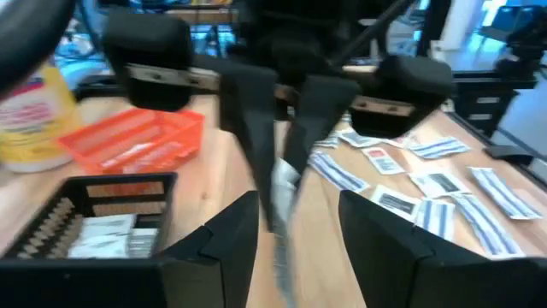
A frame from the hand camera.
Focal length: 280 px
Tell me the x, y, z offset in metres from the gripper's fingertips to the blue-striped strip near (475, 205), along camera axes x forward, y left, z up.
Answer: (0.210, -0.224, -0.038)
